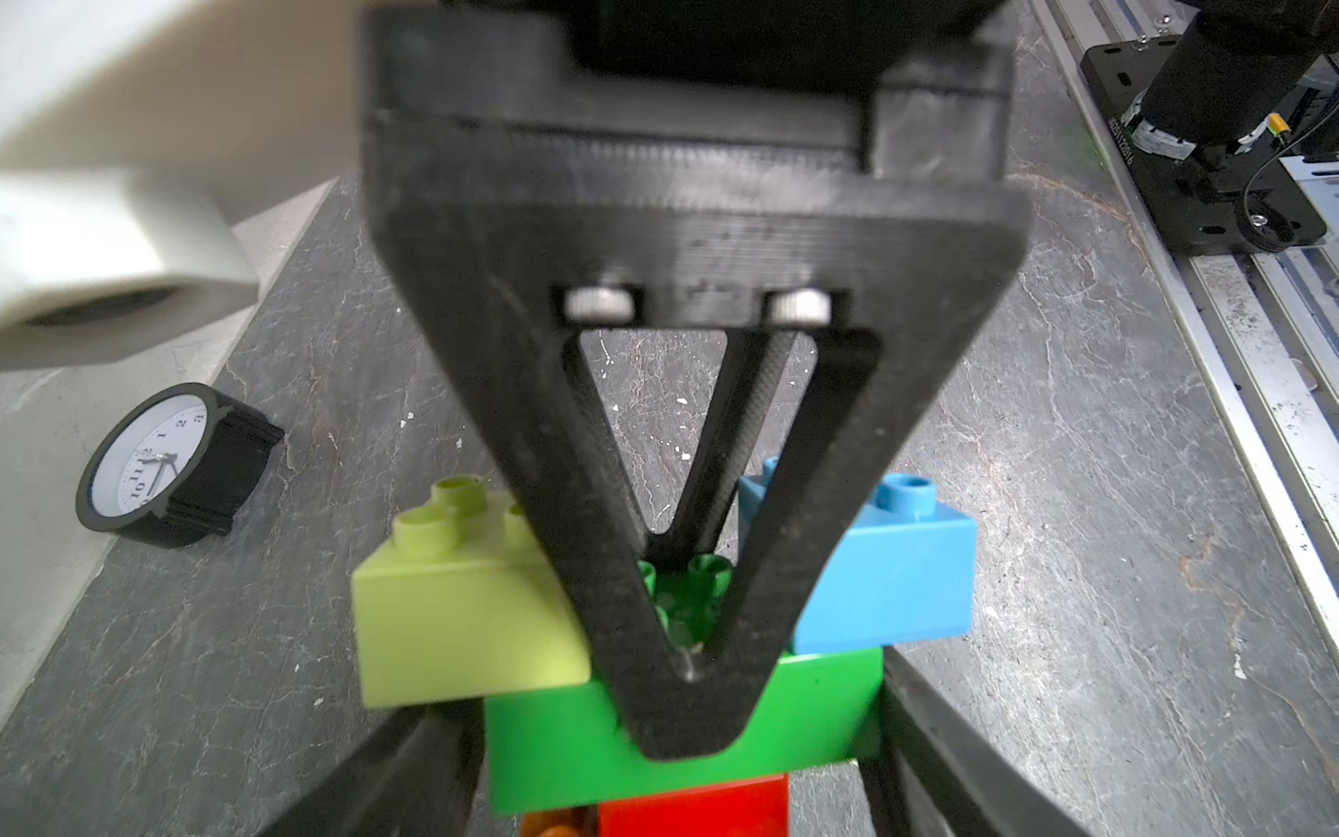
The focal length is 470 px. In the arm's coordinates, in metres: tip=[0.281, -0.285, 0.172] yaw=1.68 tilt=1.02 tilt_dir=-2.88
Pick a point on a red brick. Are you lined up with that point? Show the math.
Red brick: at (695, 807)
Spot straight below the gripper: (668, 665)
Gap right in the picture ≈ 0.007 m
Gap up in the picture ≈ -0.019 m
Picture right, in the arm's axes = (cos(yaw), sin(yaw)) = (cos(1.68), sin(1.68)) = (-0.109, 0.994)
Picture up, in the arm's axes = (-sin(yaw), cos(yaw)) = (-0.994, -0.109)
Move = gap right * picture right + gap up * picture up = 0.007 * (-0.109, 0.994) + (-0.019) * (-0.994, -0.109) = (0.018, 0.009) m
Goal = tip + move = (0.281, -0.285) + (0.018, 0.009) = (0.299, -0.276) m
Distance to move = sqrt(0.018^2 + 0.009^2) = 0.02012 m
Lined up (within 0.02 m)? 0.02012 >= 0.02, so no
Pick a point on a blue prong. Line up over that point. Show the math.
Blue prong: at (883, 573)
Spot straight below the gripper: (668, 665)
Gap right in the picture ≈ 0.040 m
Gap up in the picture ≈ 0.011 m
Picture right, in the arm's axes = (cos(yaw), sin(yaw)) = (cos(1.68), sin(1.68)) = (-0.109, 0.994)
Picture up, in the arm's axes = (-sin(yaw), cos(yaw)) = (-0.994, -0.109)
Move = gap right * picture right + gap up * picture up = 0.040 * (-0.109, 0.994) + 0.011 * (-0.994, -0.109) = (-0.015, 0.039) m
Goal = tip + move = (0.281, -0.285) + (-0.015, 0.039) = (0.266, -0.246) m
Distance to move = sqrt((-0.015)^2 + 0.039^2) = 0.042 m
Lined up before the move (within 0.02 m)? 0.042 >= 0.02, so no
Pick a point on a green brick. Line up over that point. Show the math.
Green brick: at (817, 702)
Spot straight below the gripper: (668, 665)
Gap right in the picture ≈ 0.028 m
Gap up in the picture ≈ -0.006 m
Picture right, in the arm's axes = (cos(yaw), sin(yaw)) = (cos(1.68), sin(1.68)) = (-0.109, 0.994)
Picture up, in the arm's axes = (-sin(yaw), cos(yaw)) = (-0.994, -0.109)
Move = gap right * picture right + gap up * picture up = 0.028 * (-0.109, 0.994) + (-0.006) * (-0.994, -0.109) = (0.003, 0.028) m
Goal = tip + move = (0.281, -0.285) + (0.003, 0.028) = (0.284, -0.257) m
Distance to move = sqrt(0.003^2 + 0.028^2) = 0.028 m
Lined up before the move (within 0.02 m)? 0.028 >= 0.02, so no
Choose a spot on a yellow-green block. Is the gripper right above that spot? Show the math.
Yellow-green block: at (465, 608)
Spot straight below the gripper: (668, 665)
Gap right in the picture ≈ -0.019 m
Gap up in the picture ≈ 0.005 m
Picture right, in the arm's axes = (cos(yaw), sin(yaw)) = (cos(1.68), sin(1.68)) = (-0.109, 0.994)
Picture up, in the arm's axes = (-sin(yaw), cos(yaw)) = (-0.994, -0.109)
Move = gap right * picture right + gap up * picture up = -0.019 * (-0.109, 0.994) + 0.005 * (-0.994, -0.109) = (-0.003, -0.019) m
Goal = tip + move = (0.281, -0.285) + (-0.003, -0.019) = (0.278, -0.304) m
Distance to move = sqrt((-0.003)^2 + (-0.019)^2) = 0.019 m
Lined up (within 0.02 m)? 0.019 < 0.02, so yes
